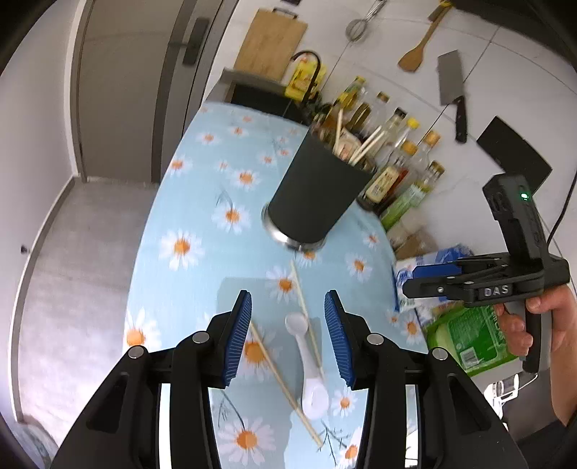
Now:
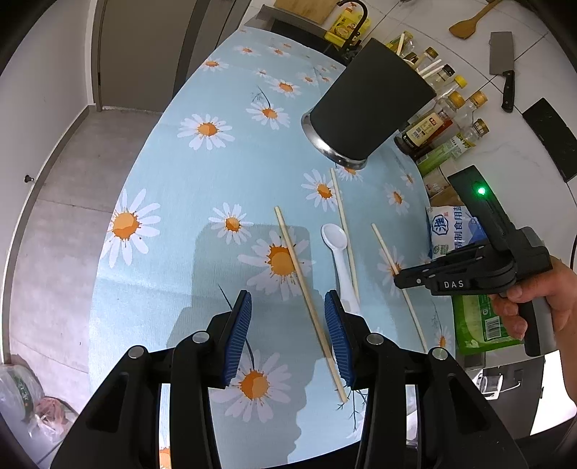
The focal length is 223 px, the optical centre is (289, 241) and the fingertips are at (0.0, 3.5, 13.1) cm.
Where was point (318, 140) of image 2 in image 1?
[277, 233]
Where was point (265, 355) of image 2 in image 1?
[252, 419]
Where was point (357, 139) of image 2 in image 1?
[312, 224]
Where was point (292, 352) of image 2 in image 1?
[272, 415]
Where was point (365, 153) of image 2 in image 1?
[323, 233]
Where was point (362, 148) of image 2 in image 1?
[316, 234]
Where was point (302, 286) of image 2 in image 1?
[272, 369]
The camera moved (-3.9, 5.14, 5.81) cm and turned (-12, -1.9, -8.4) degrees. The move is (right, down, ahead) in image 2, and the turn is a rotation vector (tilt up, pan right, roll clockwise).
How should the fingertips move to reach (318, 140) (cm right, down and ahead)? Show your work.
In image 1: (277, 233)
Lens distortion: too large to triangulate
Depth by eye ≈ 27.4 cm
Right of the camera ≈ 3.8 cm
Down from the camera ≈ -13.5 cm
From the fingertips = (right, down, depth) - fingertips = (3.8, -13.5, 27.4) - (0.0, 3.5, 13.1) = (3.8, -17.0, 14.3) cm
Between the fingers? no
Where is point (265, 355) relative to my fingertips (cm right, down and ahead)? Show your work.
In image 1: (252, 419)
Lens distortion: too large to triangulate
Depth by eye ≈ 15.2 cm
Right of the camera ≈ -1.8 cm
Down from the camera ≈ 8.6 cm
From the fingertips = (right, down, depth) - fingertips = (-1.8, 8.6, 15.2) - (0.0, 3.5, 13.1) = (-1.8, 5.1, 2.1) cm
Between the fingers? no
